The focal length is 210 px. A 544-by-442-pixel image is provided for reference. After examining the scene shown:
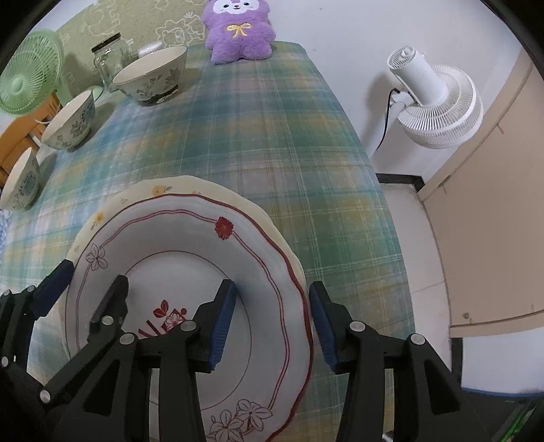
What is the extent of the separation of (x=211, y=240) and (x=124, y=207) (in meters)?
0.078

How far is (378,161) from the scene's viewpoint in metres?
0.899

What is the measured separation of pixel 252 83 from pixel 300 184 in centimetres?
20.6

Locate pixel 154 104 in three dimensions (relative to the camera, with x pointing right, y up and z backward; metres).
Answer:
(-0.188, 0.207, -0.252)

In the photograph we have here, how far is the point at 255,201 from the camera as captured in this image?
184 mm

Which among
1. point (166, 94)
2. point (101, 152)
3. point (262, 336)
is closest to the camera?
point (262, 336)

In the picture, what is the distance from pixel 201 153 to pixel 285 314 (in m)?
0.184

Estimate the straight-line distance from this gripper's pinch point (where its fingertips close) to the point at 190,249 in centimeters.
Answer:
6.1

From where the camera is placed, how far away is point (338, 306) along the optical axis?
0.089 meters

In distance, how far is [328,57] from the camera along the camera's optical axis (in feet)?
1.355

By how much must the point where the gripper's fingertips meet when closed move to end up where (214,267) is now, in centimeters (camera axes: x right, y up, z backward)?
(-3.7, 1.4, -0.2)

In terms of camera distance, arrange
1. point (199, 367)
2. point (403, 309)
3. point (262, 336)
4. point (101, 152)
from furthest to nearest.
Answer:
1. point (101, 152)
2. point (403, 309)
3. point (262, 336)
4. point (199, 367)

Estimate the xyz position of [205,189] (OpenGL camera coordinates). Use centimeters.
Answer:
(-4.4, 2.9, -13.2)

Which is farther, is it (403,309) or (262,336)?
(403,309)

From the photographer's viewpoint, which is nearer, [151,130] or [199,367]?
[199,367]

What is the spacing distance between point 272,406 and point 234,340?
0.048 meters

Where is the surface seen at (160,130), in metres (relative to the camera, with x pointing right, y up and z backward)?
(-0.145, 0.134, -0.224)

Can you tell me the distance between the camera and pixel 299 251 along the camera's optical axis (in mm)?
169

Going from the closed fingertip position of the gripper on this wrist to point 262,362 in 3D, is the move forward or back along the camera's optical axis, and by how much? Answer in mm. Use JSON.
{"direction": "back", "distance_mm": 26}

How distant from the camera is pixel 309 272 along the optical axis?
163mm

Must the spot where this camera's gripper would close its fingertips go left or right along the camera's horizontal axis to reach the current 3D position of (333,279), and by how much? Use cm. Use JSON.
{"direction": "right", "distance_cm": 4.9}

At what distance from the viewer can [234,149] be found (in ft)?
0.684

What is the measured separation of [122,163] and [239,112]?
165 millimetres

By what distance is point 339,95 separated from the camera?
21.38 inches

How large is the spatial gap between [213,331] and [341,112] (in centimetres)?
29.1

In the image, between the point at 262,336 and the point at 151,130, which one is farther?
the point at 151,130

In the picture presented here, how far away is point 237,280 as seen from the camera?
0.402ft
